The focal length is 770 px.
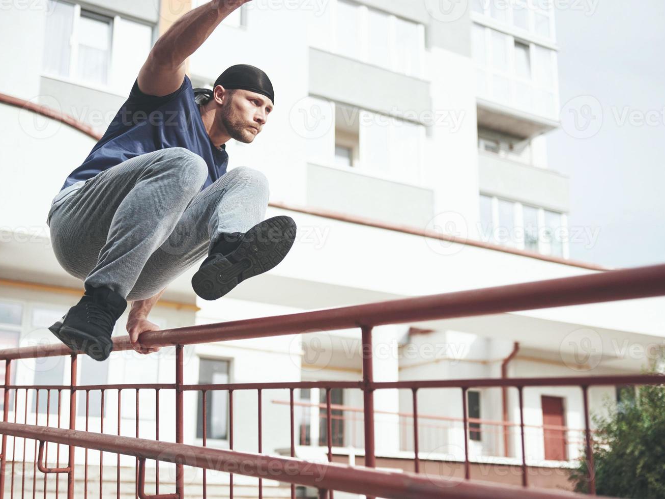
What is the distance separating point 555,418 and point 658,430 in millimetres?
9555

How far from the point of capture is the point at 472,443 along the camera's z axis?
18.3 metres

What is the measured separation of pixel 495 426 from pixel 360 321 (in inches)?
673

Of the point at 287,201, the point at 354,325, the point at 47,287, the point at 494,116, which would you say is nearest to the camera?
the point at 354,325

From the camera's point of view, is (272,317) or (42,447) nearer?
(272,317)

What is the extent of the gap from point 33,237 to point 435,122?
1162 cm

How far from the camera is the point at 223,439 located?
46.8 feet

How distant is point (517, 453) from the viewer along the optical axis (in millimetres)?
17243

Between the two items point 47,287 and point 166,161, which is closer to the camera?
point 166,161

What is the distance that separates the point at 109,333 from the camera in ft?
7.59

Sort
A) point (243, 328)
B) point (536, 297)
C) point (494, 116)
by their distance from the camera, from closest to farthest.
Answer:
1. point (536, 297)
2. point (243, 328)
3. point (494, 116)

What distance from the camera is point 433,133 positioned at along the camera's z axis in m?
18.2

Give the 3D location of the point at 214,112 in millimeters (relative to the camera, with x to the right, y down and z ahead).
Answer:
(-435, -508, 2861)

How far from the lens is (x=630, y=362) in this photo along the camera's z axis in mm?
18177

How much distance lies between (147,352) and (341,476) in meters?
1.52

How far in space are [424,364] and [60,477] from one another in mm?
13182

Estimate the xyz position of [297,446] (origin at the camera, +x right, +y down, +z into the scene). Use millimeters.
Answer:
(-613, 3486, 13661)

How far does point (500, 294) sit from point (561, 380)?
0.22 m

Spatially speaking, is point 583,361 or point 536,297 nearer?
point 536,297

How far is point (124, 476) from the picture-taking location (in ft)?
28.3

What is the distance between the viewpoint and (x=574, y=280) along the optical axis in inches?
55.9

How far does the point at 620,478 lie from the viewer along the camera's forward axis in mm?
9774

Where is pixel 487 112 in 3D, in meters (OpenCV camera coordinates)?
(4.24, -3.74, 21.01)
